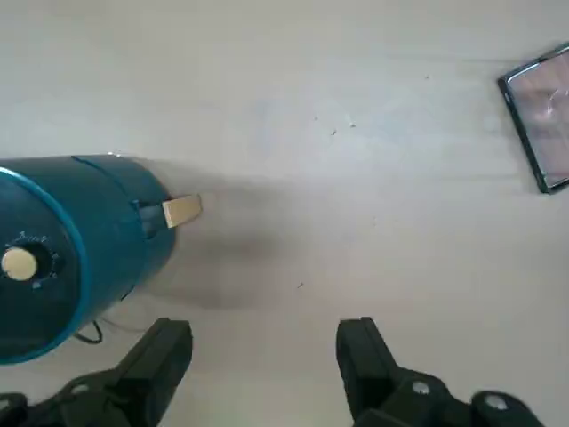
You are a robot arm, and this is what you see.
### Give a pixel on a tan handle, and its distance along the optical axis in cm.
(182,209), 49cm

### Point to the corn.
I'd need a view that shows the corn, and this one doesn't.

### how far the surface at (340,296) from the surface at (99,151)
48cm.

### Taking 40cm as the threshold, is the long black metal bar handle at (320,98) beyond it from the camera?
The camera can't see the long black metal bar handle from here.

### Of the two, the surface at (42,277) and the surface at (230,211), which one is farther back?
The surface at (230,211).

